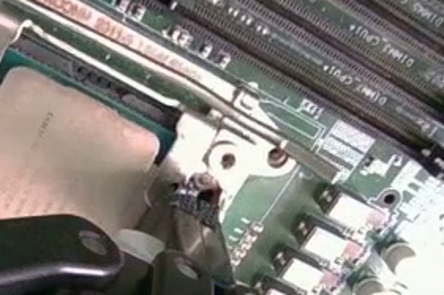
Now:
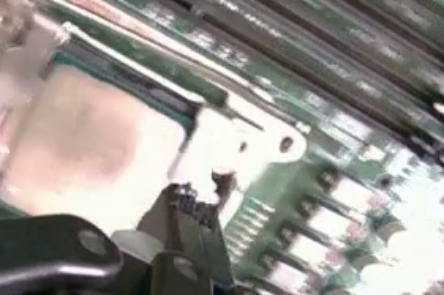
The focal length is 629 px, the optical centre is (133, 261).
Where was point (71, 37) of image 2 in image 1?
[29, 34]
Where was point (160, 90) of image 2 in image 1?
[132, 96]
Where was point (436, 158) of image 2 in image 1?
out of view
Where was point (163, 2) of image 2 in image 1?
out of view
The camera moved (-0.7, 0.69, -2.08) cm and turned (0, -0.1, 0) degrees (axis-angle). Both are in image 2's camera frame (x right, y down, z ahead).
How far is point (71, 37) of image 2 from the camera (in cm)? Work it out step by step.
In image 1: (29, 34)
Lens distortion: small
Corrected for the turn = (29, 34) rotated by (0, 0.1, 0) degrees = (30, 34)
Disparity in x = 30 − 71 = -41 px
Pixels from centre = 30 − 133 = -103 px
Depth = (focal length × move right − pixels from centre × move ahead) / disparity = (629 × (-0.7) − (-103) × (-2.08)) / (-41) = (-440.3 − 214.24) / (-41) = -654.54 / (-41) = 16.0 cm
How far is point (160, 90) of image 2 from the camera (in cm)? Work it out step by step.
In image 1: (132, 96)
Lens distortion: small
Corrected for the turn = (132, 96) rotated by (0, 0.1, 0) degrees = (133, 96)
Disparity in x = 133 − 160 = -27 px
Pixels from centre = 133 − 133 = 0 px
Depth = (focal length × move right − pixels from centre × move ahead) / disparity = (629 × (-0.7) − 0 × (-2.08)) / (-27) = (-440.3 − 0) / (-27) = -440.3 / (-27) = 16.3 cm
